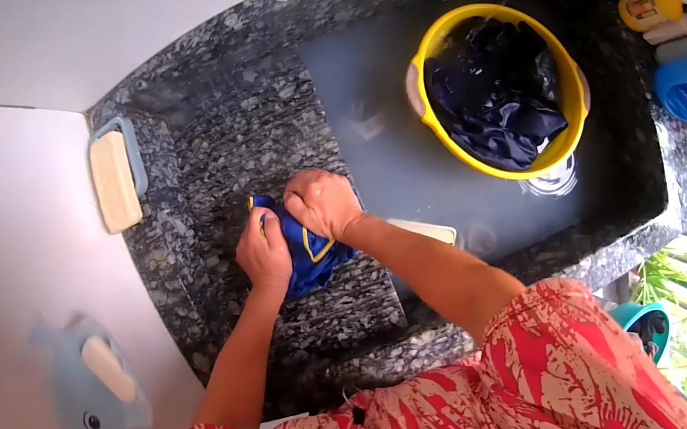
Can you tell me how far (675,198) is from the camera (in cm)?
36.5

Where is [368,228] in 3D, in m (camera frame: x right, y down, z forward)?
(0.031, 0.017, 0.404)

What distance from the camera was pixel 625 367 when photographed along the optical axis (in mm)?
120

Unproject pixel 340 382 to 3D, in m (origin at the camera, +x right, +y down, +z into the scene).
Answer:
(-0.008, 0.240, 0.426)

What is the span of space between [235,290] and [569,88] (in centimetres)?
68.7

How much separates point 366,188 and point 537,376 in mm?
441

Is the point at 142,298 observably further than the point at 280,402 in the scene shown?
No

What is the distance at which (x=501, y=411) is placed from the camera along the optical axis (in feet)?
0.530

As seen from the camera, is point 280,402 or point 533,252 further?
point 533,252

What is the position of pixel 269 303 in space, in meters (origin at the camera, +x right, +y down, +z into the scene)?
(-0.098, 0.114, 0.406)

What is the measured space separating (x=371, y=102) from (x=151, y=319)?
489mm

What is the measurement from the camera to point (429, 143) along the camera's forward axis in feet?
1.753

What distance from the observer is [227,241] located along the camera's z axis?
52.7cm

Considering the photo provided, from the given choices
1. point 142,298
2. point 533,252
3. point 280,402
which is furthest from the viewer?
point 533,252

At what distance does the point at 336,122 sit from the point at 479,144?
0.245 metres

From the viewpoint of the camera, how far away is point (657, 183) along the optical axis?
1.297ft

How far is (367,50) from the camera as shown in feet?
1.718

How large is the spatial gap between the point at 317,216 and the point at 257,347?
18.1cm

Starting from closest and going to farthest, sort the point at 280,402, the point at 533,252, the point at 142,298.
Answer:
the point at 142,298, the point at 280,402, the point at 533,252

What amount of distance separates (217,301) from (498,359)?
45.1 centimetres

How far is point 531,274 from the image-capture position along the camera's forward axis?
45.4 cm

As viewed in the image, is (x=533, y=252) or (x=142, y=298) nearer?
(x=142, y=298)

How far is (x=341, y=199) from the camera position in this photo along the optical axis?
0.426 metres
